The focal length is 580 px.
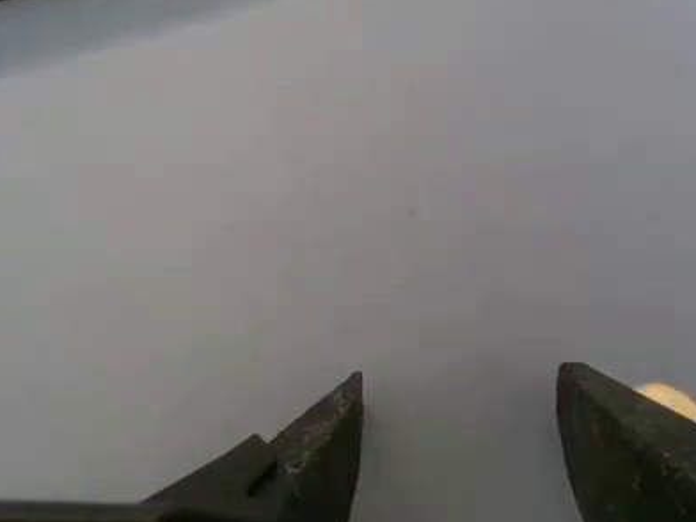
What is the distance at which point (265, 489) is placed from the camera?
6.2cm

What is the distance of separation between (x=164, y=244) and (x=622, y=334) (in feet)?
0.300

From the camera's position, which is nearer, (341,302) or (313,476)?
(313,476)

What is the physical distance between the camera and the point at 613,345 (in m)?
0.109

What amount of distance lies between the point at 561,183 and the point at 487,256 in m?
0.028

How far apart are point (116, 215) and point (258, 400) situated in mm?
46

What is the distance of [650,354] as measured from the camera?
109 mm

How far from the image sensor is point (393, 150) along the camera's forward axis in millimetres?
128

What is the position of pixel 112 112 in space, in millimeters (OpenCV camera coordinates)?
(-49, -31, 127)

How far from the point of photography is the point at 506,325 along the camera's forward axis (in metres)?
0.110

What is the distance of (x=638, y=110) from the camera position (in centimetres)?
14.2

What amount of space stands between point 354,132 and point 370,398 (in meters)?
0.061

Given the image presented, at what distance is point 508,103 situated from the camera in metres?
0.139

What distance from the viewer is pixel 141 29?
13.9cm

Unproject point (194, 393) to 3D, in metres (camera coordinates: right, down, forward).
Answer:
(-0.026, 0.023, 0.099)

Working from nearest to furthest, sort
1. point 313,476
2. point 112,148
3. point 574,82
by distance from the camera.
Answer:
point 313,476, point 112,148, point 574,82

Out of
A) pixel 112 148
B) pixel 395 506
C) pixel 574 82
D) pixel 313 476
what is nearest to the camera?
pixel 313 476

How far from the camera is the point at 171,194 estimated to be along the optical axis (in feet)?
0.387

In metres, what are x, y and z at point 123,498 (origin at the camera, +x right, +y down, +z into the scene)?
(-0.035, 0.037, 0.090)

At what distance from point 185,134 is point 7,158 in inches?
1.33

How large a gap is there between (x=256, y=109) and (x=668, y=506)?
10.8 cm

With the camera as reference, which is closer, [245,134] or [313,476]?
[313,476]
